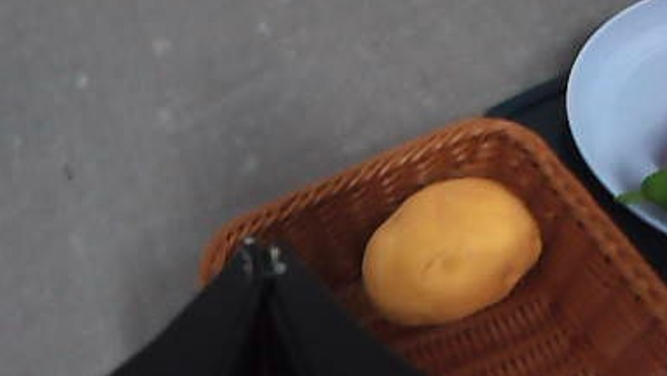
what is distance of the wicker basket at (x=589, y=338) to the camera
39.2 cm
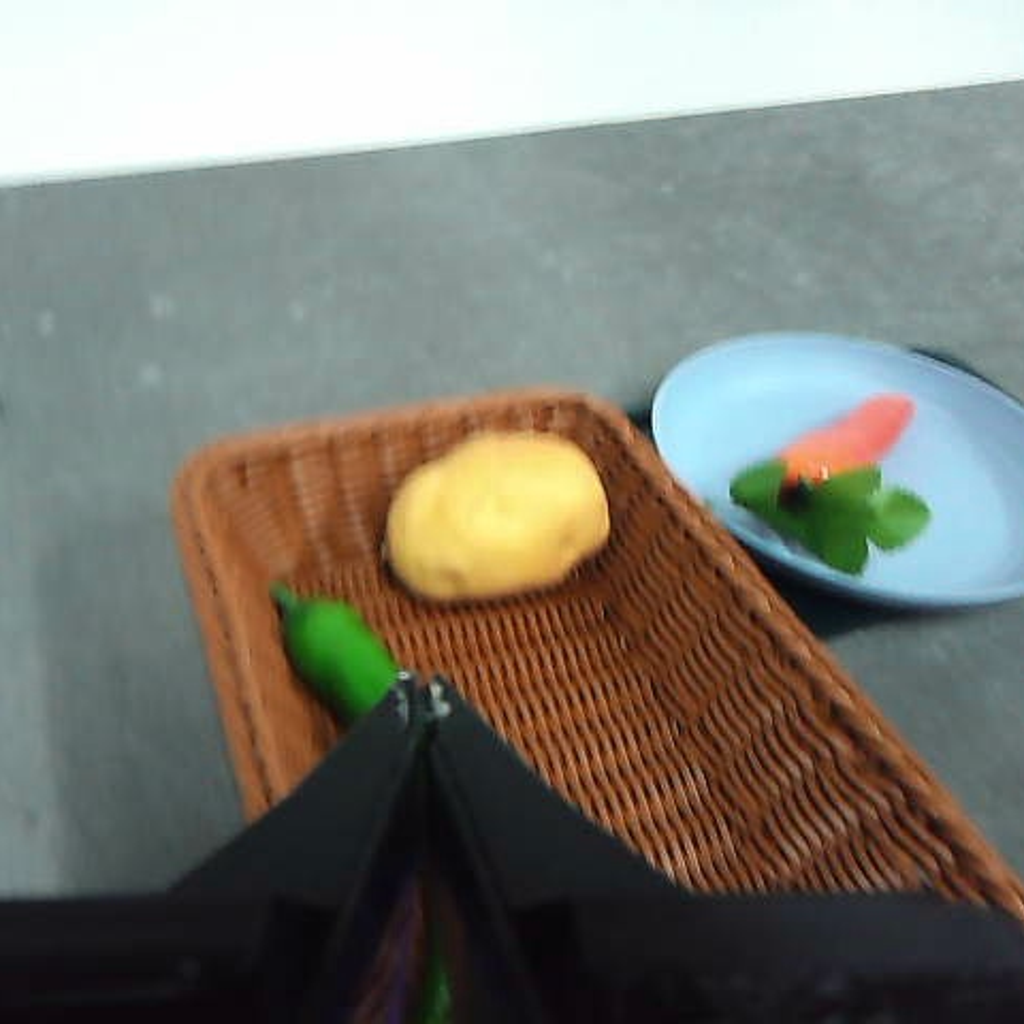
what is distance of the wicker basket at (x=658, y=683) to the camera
37.4 cm
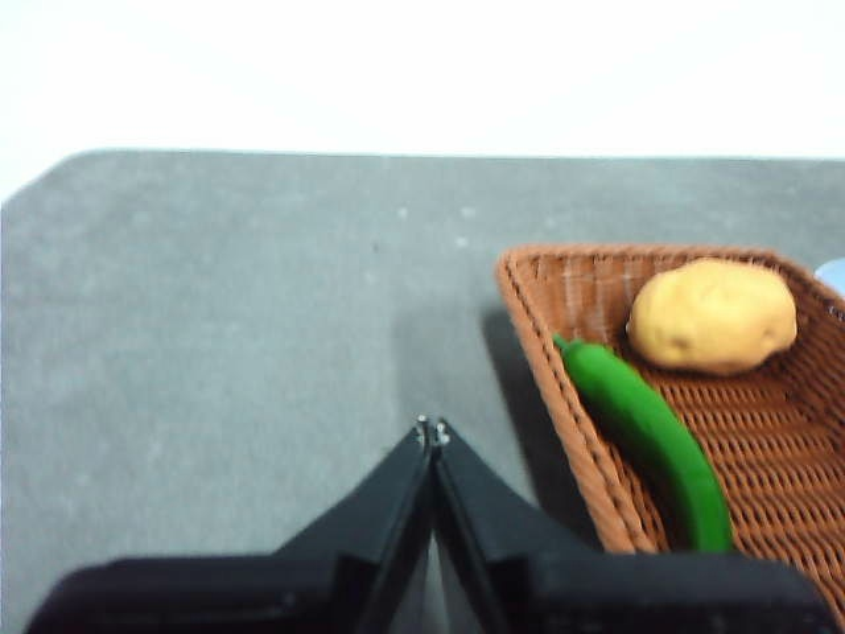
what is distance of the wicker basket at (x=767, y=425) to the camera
31.8 cm
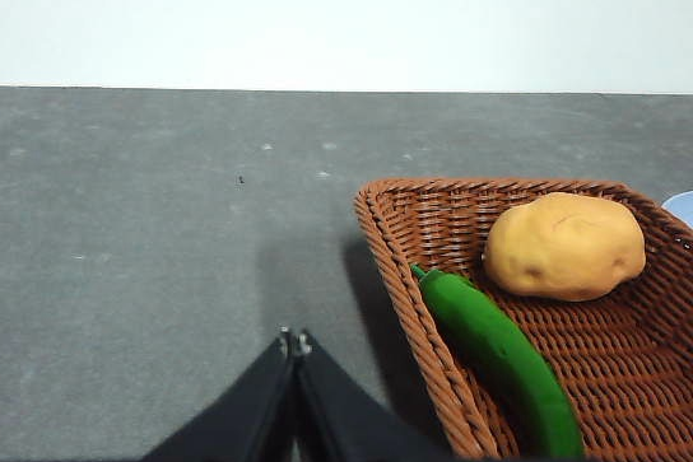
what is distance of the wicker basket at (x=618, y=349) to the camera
32.1 cm
